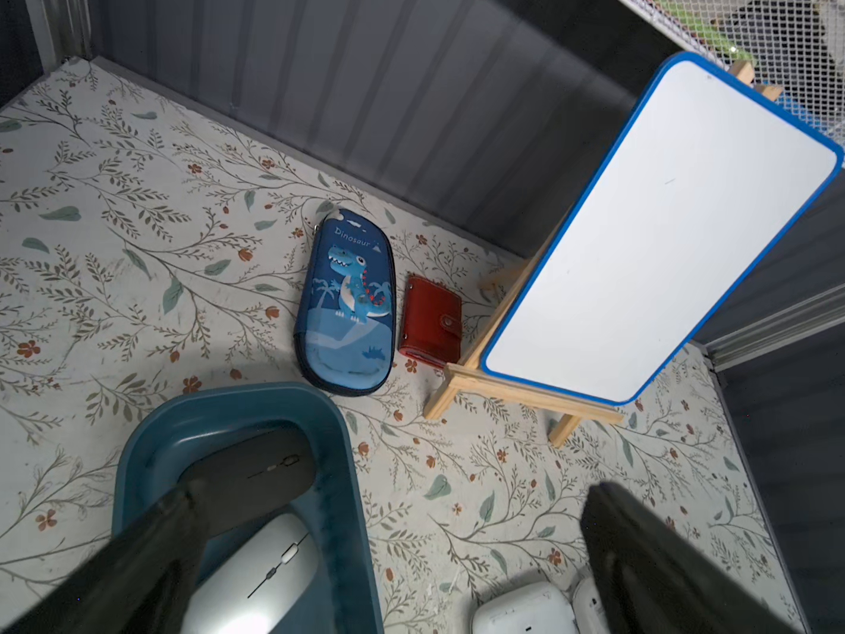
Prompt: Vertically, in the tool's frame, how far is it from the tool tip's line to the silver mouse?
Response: 234 millimeters down

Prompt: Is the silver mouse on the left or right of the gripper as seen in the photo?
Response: Left

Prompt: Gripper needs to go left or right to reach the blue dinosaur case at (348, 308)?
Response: Left

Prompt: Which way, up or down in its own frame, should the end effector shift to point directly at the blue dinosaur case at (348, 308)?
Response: Down

